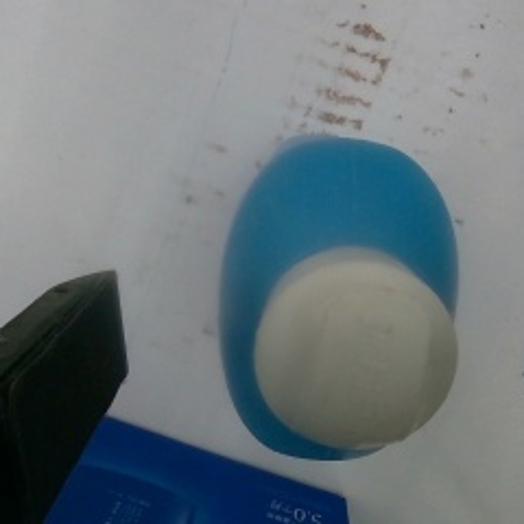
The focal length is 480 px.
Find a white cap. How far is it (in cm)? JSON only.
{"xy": [356, 343], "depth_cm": 6.7}
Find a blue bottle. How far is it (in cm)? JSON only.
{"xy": [339, 280], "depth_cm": 7.2}
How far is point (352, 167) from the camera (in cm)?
9.8
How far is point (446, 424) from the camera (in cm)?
29.4
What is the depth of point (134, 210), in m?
0.264
